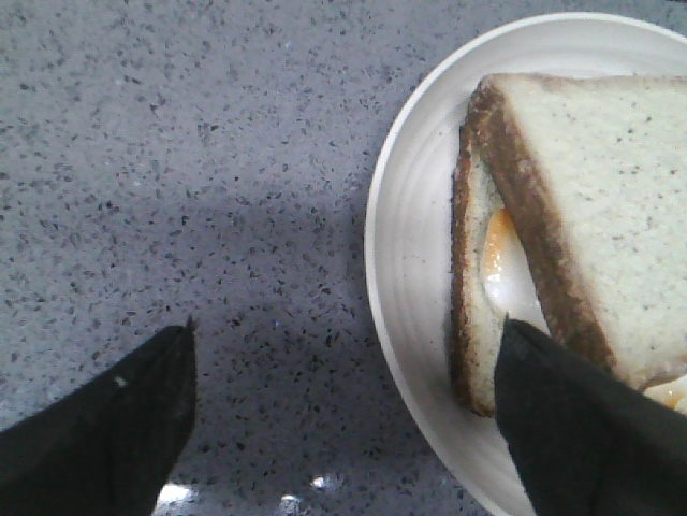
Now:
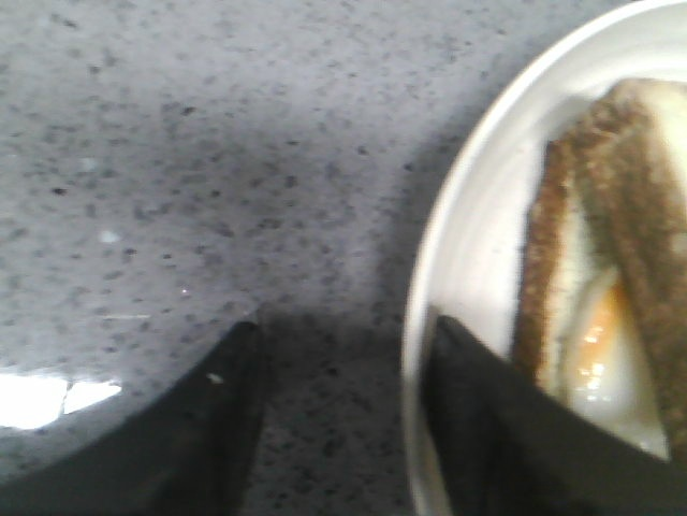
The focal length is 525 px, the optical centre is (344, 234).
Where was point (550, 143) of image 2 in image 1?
[460, 127]
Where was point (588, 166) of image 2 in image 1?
[477, 134]
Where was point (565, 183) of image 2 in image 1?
[468, 148]
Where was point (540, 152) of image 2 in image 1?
[455, 133]
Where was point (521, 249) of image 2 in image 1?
[450, 200]
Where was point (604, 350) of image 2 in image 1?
[500, 249]
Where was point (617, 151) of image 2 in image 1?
[490, 120]
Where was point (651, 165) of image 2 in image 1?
[505, 123]
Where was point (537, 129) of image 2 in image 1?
[450, 118]
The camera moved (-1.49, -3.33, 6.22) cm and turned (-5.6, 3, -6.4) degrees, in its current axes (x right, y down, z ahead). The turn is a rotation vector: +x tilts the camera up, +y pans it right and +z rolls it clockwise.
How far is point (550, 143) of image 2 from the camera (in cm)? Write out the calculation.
In image 1: (460, 127)
Lens distortion: small
With the camera's turn undone = (460, 127) rotated by (5.6, -3, 6.4) degrees = (448, 86)
Parallax in x = 448 - 550 = -102 px
Pixels from centre = 448 - 344 = 104 px
Depth = (focal length * move right - pixels from centre * move ahead) / parallax = (525 * (-1.49) - 104 * 6.22) / (-102) = (-782.25 - 646.88) / (-102) = -1429.13 / (-102) = 14.0 cm
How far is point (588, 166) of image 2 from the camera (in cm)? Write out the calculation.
In image 1: (477, 134)
Lens distortion: small
With the camera's turn undone = (477, 134) rotated by (5.6, -3, 6.4) degrees = (464, 96)
Parallax in x = 464 - 588 = -124 px
Pixels from centre = 464 - 344 = 120 px
Depth = (focal length * move right - pixels from centre * move ahead) / parallax = (525 * (-1.49) - 120 * 6.22) / (-124) = (-782.25 - 746.4) / (-124) = -1528.65 / (-124) = 12.3 cm
